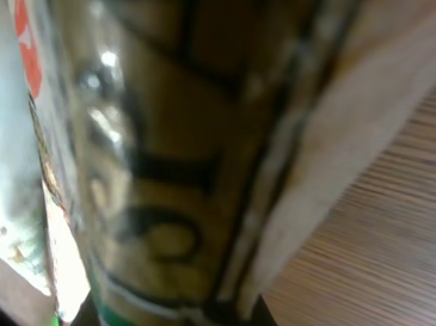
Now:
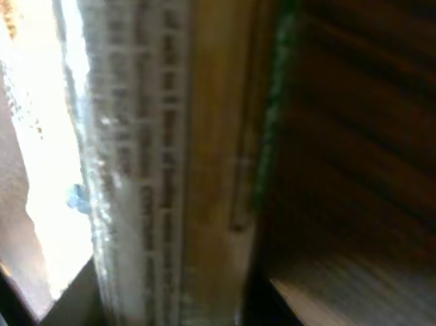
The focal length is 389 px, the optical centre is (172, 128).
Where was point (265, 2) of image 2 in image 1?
moved
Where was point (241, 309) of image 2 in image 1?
on the gripper
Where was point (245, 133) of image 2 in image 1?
moved
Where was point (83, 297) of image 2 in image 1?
on the gripper
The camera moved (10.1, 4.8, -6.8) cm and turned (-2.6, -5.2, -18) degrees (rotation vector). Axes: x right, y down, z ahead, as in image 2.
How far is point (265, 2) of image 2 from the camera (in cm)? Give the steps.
Match in image 1: it moved, so can't triangulate
Depth by eye ≈ 4.5 cm
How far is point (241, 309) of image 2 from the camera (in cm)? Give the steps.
Match in image 1: it moves with the camera, so can't triangulate
Depth by eye ≈ 6.9 cm
